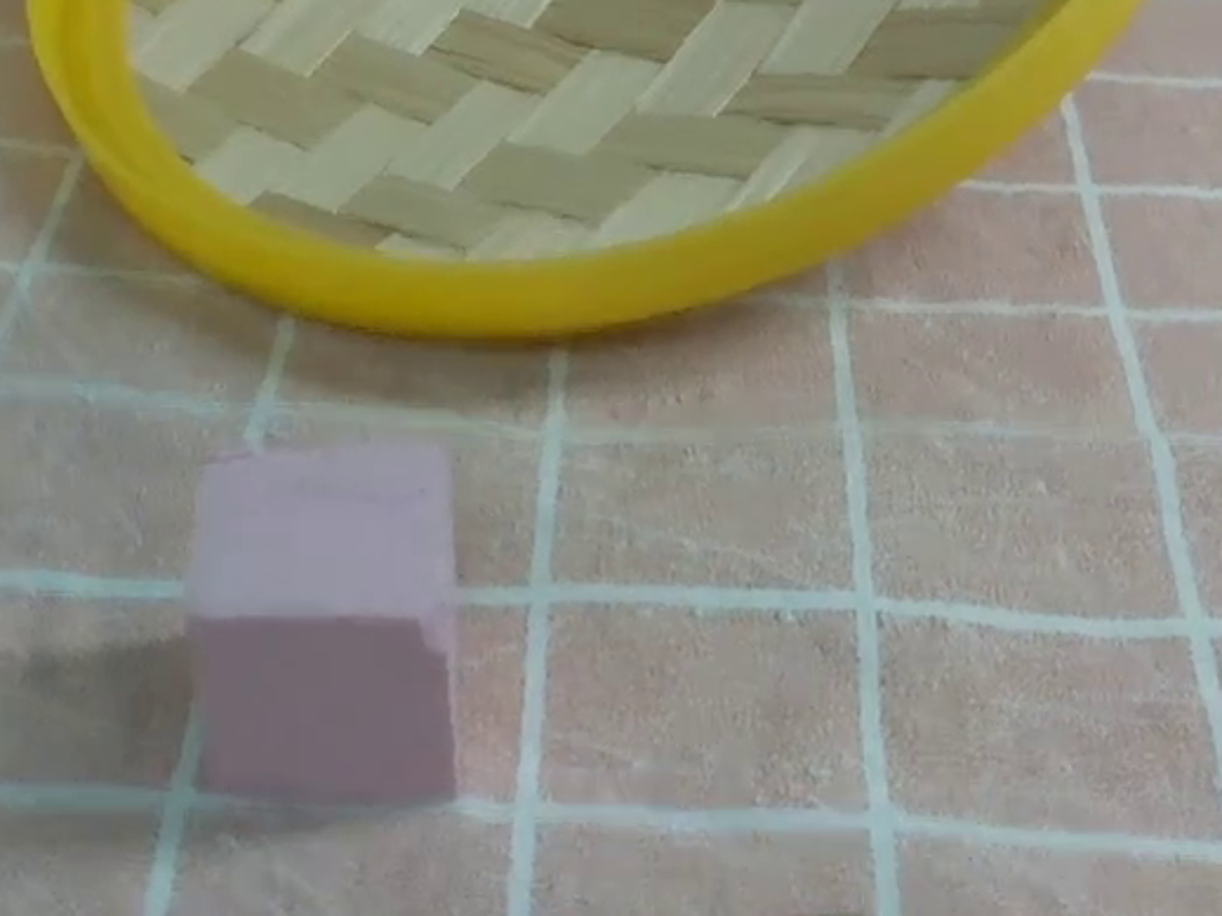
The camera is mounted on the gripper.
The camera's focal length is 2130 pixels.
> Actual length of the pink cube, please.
0.05 meters
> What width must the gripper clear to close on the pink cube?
0.03 meters
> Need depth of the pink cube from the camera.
0.28 meters
